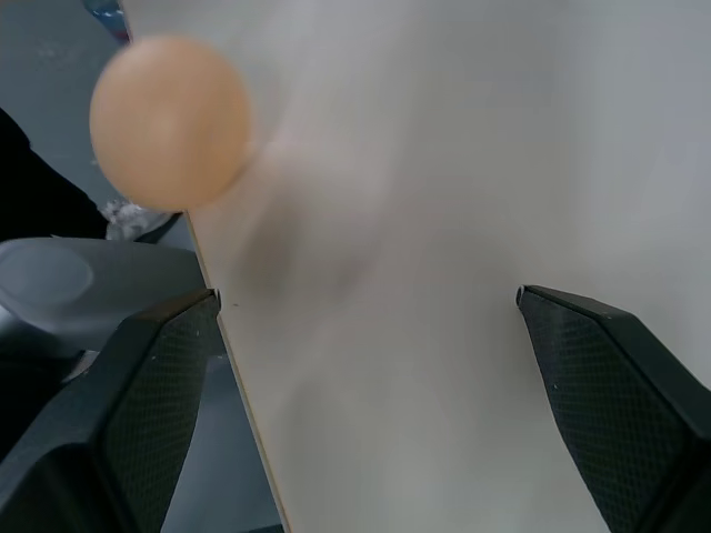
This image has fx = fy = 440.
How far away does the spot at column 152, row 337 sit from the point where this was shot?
70 mm
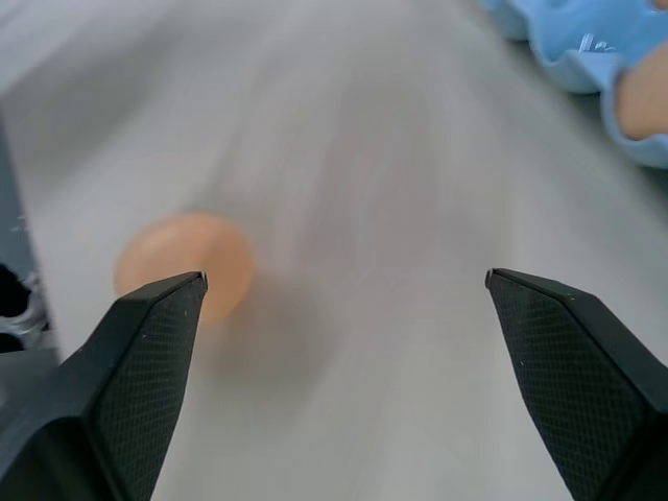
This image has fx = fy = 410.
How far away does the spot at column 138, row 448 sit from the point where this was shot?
64 mm
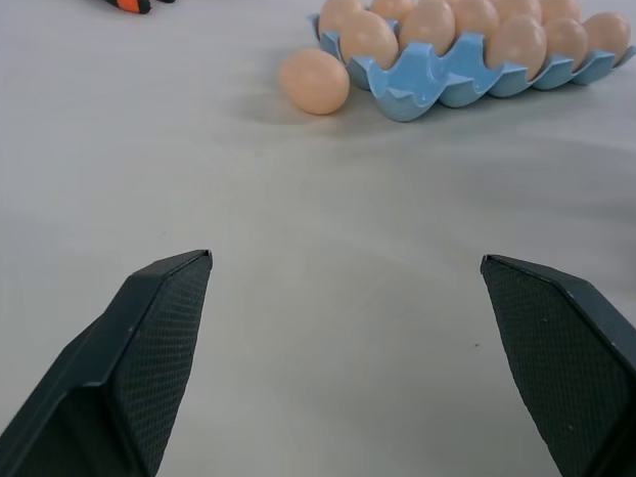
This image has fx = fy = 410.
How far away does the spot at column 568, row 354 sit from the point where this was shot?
68 mm
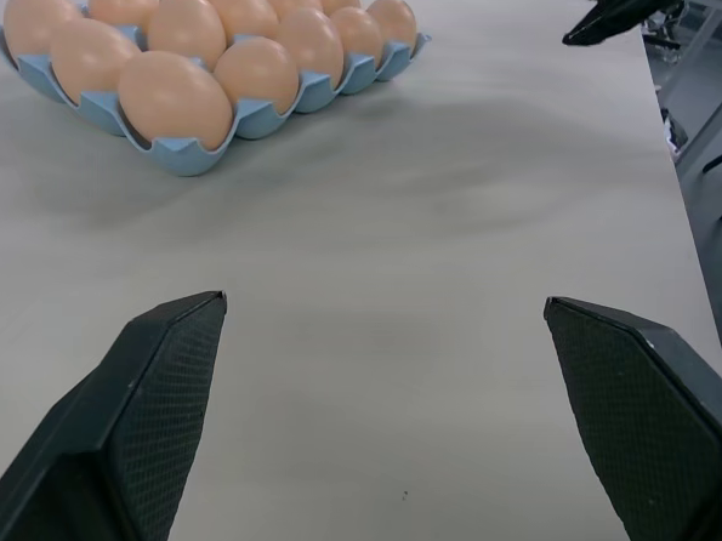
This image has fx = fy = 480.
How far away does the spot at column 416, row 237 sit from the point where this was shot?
220 mm
